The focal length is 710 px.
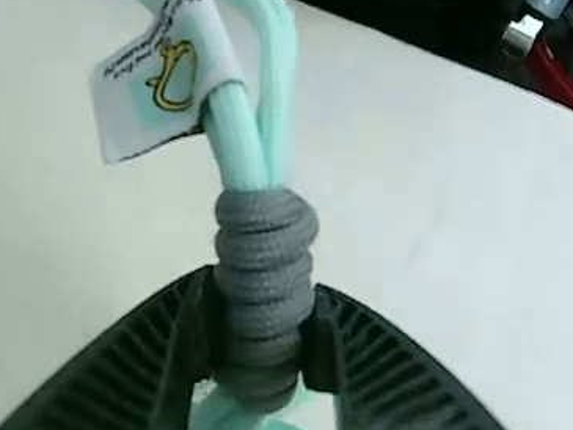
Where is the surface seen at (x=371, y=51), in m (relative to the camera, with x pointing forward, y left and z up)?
(0.490, -0.059, 0.115)

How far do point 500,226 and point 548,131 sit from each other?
89mm

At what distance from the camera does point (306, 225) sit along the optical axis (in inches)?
4.95

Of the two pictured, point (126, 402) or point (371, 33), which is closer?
point (126, 402)

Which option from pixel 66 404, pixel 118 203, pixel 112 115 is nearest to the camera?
pixel 66 404

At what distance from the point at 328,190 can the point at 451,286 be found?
0.310 ft

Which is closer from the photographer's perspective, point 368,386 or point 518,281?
point 368,386

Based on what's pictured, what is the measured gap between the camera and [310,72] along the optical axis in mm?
473

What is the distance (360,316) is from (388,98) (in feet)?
1.228

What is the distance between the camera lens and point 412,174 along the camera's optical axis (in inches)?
17.98

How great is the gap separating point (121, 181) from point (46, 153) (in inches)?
1.84

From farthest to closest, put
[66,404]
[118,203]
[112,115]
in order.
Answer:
1. [118,203]
2. [112,115]
3. [66,404]

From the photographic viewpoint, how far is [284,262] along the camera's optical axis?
0.406 ft

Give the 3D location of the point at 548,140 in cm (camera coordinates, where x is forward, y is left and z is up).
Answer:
(48.6, -18.2, 5.2)

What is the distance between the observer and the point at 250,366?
0.131m

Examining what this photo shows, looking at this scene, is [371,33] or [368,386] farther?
[371,33]

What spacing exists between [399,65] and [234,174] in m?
0.388

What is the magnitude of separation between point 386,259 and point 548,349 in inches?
4.28

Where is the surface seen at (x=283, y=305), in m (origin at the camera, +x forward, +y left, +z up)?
(0.125, 0.001, -0.016)

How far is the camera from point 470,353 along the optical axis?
0.413 meters

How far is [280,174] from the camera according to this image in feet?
0.420

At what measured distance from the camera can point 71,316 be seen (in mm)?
382

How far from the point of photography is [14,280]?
0.385 metres
